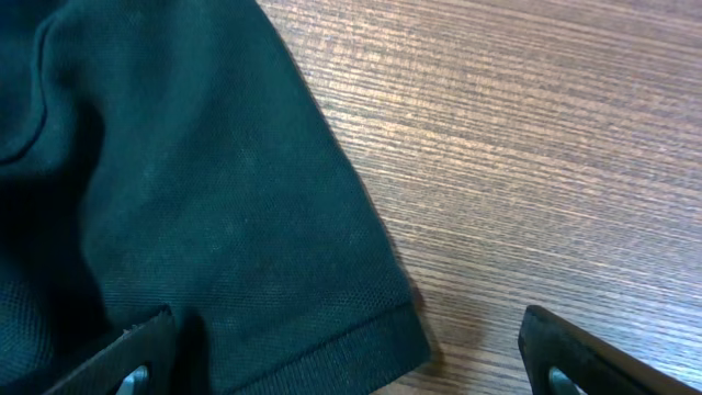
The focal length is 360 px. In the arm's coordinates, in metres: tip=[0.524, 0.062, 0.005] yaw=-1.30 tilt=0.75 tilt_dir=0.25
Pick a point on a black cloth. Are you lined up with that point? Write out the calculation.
Black cloth: pixel (183, 201)
Where the gripper would land, going straight down: (347, 323)
Offset right in the picture ≈ -0.054 m
Offset up in the picture ≈ 0.037 m
Picture right, in the arm's axes = (cos(yaw), sin(yaw)) = (cos(-1.30), sin(-1.30)) = (0.267, -0.964)
Picture up, in the arm's axes = (-sin(yaw), cos(yaw)) = (0.964, 0.267)
Move = offset right * picture right + offset up * picture up = -0.054 * (0.267, -0.964) + 0.037 * (0.964, 0.267) = (0.021, 0.062) m
Goal = tip + move = (0.524, 0.062) + (0.021, 0.062) = (0.545, 0.124) m
Distance to move = sqrt(0.021^2 + 0.062^2) = 0.065 m
Lined up (within 0.02 m)? 0.065 >= 0.02, so no
